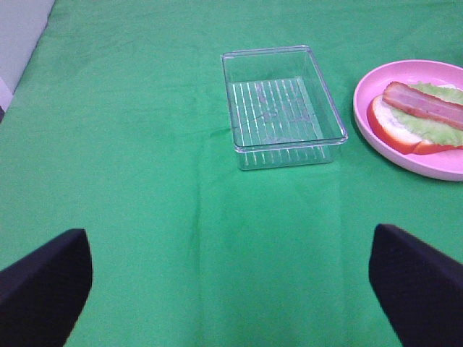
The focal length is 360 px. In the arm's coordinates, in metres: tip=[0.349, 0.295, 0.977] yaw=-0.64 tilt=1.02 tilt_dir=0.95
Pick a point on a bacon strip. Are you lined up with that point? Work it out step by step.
Bacon strip: pixel (418, 104)
Spot straight below the gripper: below the picture
Offset right in the picture ≈ 0.244 m
Offset up in the picture ≈ 0.292 m
Picture right, in the arm's axes = (cos(yaw), sin(yaw)) = (cos(-0.64), sin(-0.64)) = (0.802, -0.597)
Picture up, in the arm's axes = (-sin(yaw), cos(yaw)) = (0.597, 0.802)
Move = offset right * picture right + offset up * picture up = 0.244 * (0.802, -0.597) + 0.292 * (0.597, 0.802) = (0.370, 0.089) m
Target = tip + move = (0.349, 0.295) + (0.370, 0.089) = (0.719, 0.384) m
Distance to move = sqrt(0.370^2 + 0.089^2) = 0.381 m
Lined up (within 0.02 m)? 0.381 >= 0.02, so no
